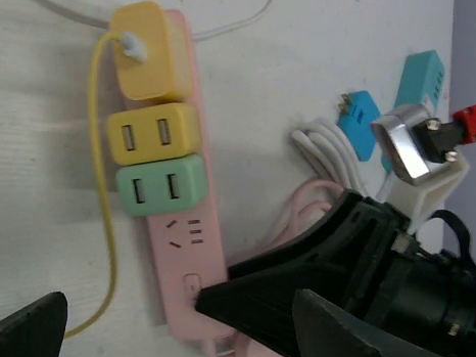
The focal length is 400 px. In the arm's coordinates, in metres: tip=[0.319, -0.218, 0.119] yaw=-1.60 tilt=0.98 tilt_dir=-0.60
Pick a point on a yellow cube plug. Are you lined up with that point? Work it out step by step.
Yellow cube plug: at (147, 54)
Where the gripper would land if lowered vertically: (66, 262)
Error right in the picture ~ 0.014 m
Error up in the picture ~ 0.104 m
Picture right, in the arm's axes = (cos(yaw), sin(yaw)) = (cos(-1.60), sin(-1.60)) = (-0.029, -1.000)
Picture up, in the arm's axes = (-sin(yaw), cos(yaw)) = (1.000, -0.029)
Move = error right * picture right + error up * picture up = 0.014 * (-0.029, -1.000) + 0.104 * (1.000, -0.029) = (0.104, -0.017) m
Target = tip + move = (0.319, -0.218) + (0.104, -0.017) = (0.423, -0.235) m
Distance to move = sqrt(0.104**2 + (-0.017)**2) = 0.105 m
Lined up (within 0.02 m)? 0.105 >= 0.02, so no
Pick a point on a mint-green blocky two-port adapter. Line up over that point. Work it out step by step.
Mint-green blocky two-port adapter: at (160, 184)
Where the gripper would land if lowered vertically: (66, 262)
Error right in the picture ~ 0.024 m
Error up in the picture ~ 0.045 m
Picture right, in the arm's axes = (cos(yaw), sin(yaw)) = (cos(-1.60), sin(-1.60)) = (-0.029, -1.000)
Picture up, in the arm's axes = (-sin(yaw), cos(yaw)) = (1.000, -0.029)
Move = error right * picture right + error up * picture up = 0.024 * (-0.029, -1.000) + 0.045 * (1.000, -0.029) = (0.044, -0.025) m
Target = tip + move = (0.319, -0.218) + (0.044, -0.025) = (0.363, -0.243) m
Distance to move = sqrt(0.044**2 + (-0.025)**2) = 0.051 m
Already lined up (within 0.02 m)? 0.051 >= 0.02, so no
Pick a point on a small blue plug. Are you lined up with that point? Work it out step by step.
Small blue plug: at (358, 121)
Where the gripper would land if lowered vertically: (66, 262)
Error right in the picture ~ 0.302 m
Error up in the picture ~ 0.123 m
Picture right, in the arm's axes = (cos(yaw), sin(yaw)) = (cos(-1.60), sin(-1.60)) = (-0.029, -1.000)
Picture up, in the arm's axes = (-sin(yaw), cos(yaw)) = (1.000, -0.029)
Move = error right * picture right + error up * picture up = 0.302 * (-0.029, -1.000) + 0.123 * (1.000, -0.029) = (0.114, -0.306) m
Target = tip + move = (0.319, -0.218) + (0.114, -0.306) = (0.433, -0.524) m
Distance to move = sqrt(0.114**2 + (-0.306)**2) = 0.327 m
Lined up (within 0.02 m)? 0.327 >= 0.02, so no
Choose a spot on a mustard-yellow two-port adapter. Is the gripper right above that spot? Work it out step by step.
Mustard-yellow two-port adapter: at (153, 133)
Where the gripper would land if lowered vertically: (66, 262)
Error right in the picture ~ 0.019 m
Error up in the picture ~ 0.069 m
Picture right, in the arm's axes = (cos(yaw), sin(yaw)) = (cos(-1.60), sin(-1.60)) = (-0.029, -1.000)
Picture up, in the arm's axes = (-sin(yaw), cos(yaw)) = (1.000, -0.029)
Move = error right * picture right + error up * picture up = 0.019 * (-0.029, -1.000) + 0.069 * (1.000, -0.029) = (0.068, -0.021) m
Target = tip + move = (0.319, -0.218) + (0.068, -0.021) = (0.387, -0.239) m
Distance to move = sqrt(0.068**2 + (-0.021)**2) = 0.071 m
Lined up (within 0.02 m)? 0.071 >= 0.02, so no
